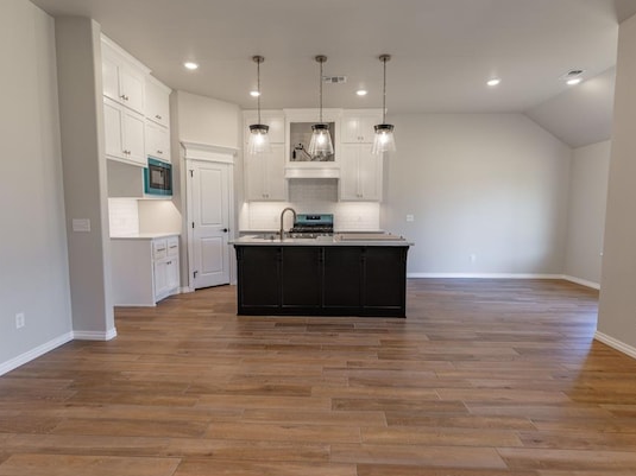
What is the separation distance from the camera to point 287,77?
13.9 ft

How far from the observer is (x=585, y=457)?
168 cm

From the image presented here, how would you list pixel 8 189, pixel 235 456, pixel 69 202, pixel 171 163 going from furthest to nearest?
pixel 171 163 > pixel 69 202 > pixel 8 189 > pixel 235 456

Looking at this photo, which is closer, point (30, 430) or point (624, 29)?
point (30, 430)

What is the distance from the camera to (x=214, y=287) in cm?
532

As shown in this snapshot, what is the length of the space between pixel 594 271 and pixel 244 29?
6.29 meters

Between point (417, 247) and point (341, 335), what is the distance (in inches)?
131

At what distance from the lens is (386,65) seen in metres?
3.88

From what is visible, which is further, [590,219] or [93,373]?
[590,219]

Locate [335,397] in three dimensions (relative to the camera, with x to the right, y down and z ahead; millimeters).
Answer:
(123, 1090, 2227)

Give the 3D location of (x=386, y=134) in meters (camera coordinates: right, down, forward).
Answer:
(0.75, -1.13, 3.50)

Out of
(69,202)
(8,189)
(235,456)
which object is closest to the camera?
(235,456)

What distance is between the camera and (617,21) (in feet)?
9.60

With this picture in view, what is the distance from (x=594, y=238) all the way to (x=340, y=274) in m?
4.59

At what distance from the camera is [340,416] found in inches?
79.5

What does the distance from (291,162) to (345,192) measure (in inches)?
43.1

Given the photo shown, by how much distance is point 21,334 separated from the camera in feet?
8.92

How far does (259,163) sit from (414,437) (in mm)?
4839

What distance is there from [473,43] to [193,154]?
13.1 ft

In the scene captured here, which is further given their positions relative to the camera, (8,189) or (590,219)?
(590,219)

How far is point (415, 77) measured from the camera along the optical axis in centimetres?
424

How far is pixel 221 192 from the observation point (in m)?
5.36

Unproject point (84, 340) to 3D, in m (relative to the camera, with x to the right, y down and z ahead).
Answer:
(-2.29, 1.00, 3.21)
